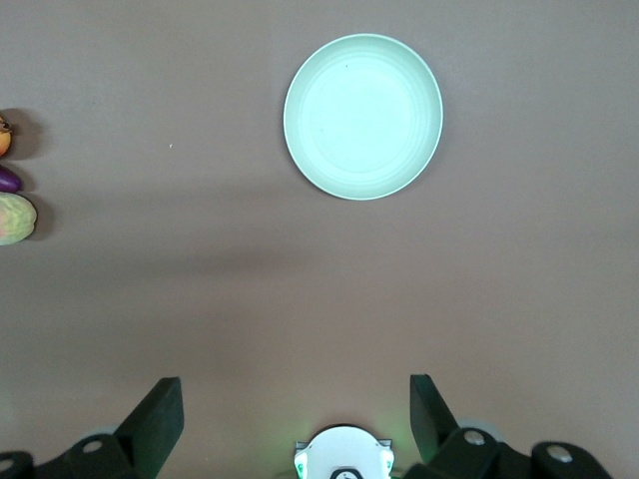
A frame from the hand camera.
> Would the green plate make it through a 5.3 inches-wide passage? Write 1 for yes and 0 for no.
0
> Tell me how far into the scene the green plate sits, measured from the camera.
22.0 inches
